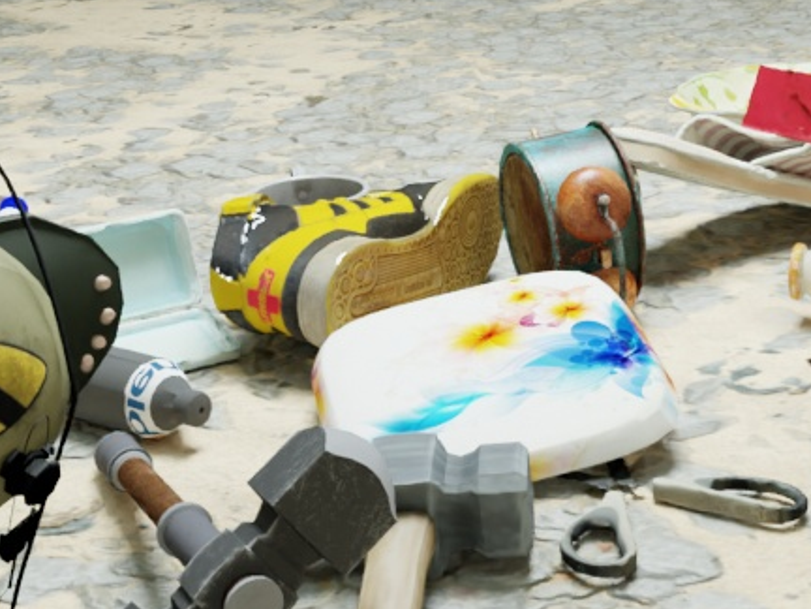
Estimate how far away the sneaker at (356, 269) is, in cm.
112.0
